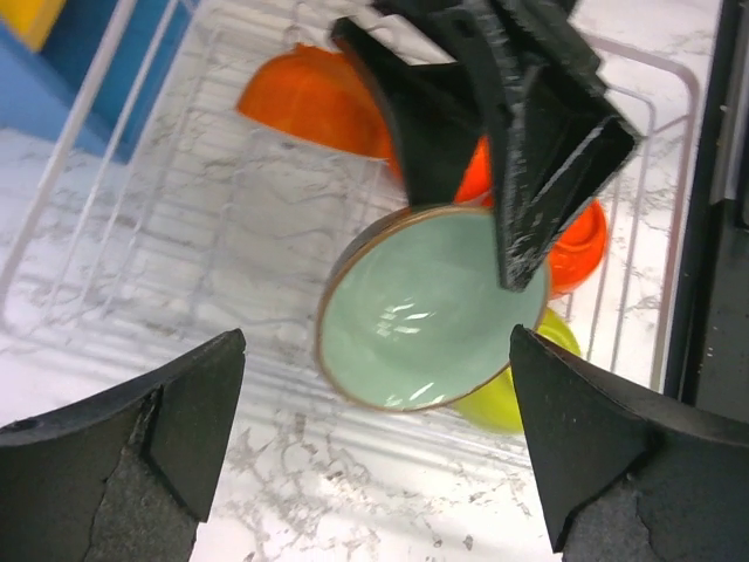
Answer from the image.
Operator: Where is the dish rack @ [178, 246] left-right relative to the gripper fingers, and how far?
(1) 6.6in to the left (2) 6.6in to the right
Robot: (1)
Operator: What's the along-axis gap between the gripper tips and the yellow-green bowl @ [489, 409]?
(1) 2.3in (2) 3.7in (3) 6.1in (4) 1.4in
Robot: (1)
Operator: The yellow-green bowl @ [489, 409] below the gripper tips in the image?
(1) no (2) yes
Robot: (2)
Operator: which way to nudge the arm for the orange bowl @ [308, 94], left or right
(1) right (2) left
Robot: (2)
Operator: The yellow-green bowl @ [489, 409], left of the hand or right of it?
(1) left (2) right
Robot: (2)
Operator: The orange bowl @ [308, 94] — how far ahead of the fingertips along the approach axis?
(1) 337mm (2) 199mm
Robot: (2)
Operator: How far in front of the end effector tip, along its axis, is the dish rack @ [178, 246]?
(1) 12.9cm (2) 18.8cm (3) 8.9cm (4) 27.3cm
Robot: (2)
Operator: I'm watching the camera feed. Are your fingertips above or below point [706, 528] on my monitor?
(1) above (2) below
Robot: (1)
